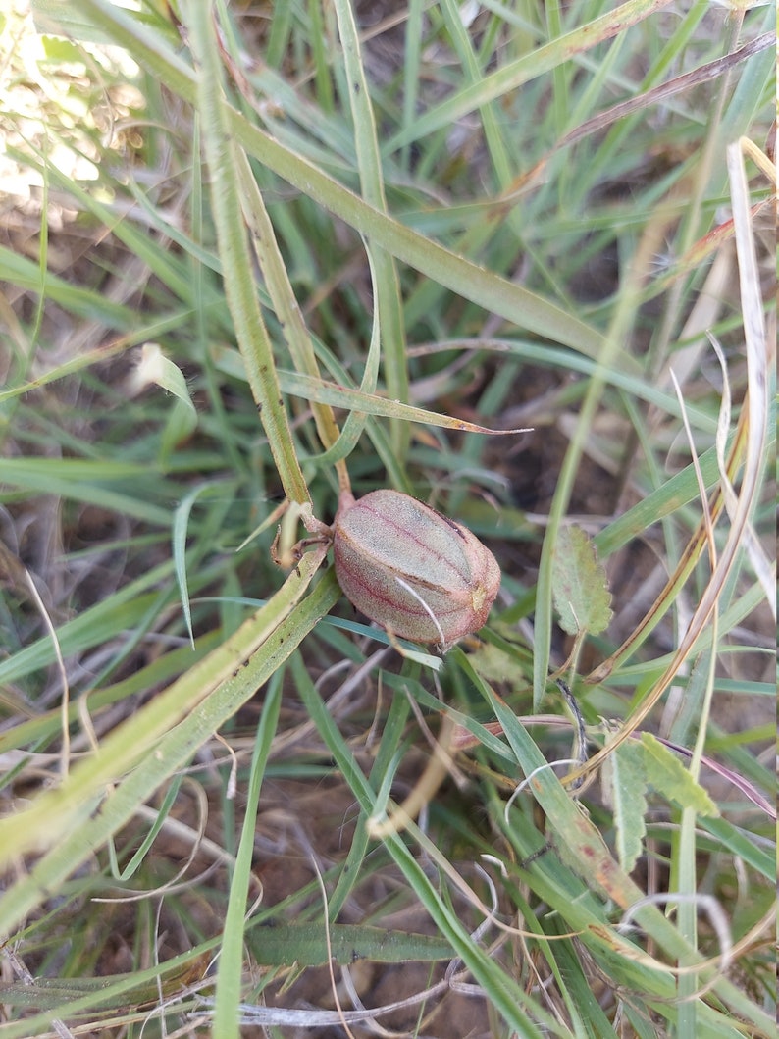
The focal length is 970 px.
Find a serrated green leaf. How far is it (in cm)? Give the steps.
Position in the image: (627, 799)
Opposite edges: (625, 741), (630, 872)
Span in pixels = √((630 - 625)² + (872 - 741)²) = 131 px
True span ≈ 2.3 cm
Distance from the camera = focal length × true span / span in pixels = 970 × 2.3 / 131 = 17.0 cm
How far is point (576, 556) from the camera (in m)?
0.19
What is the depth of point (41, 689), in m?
0.24
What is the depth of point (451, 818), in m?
0.23
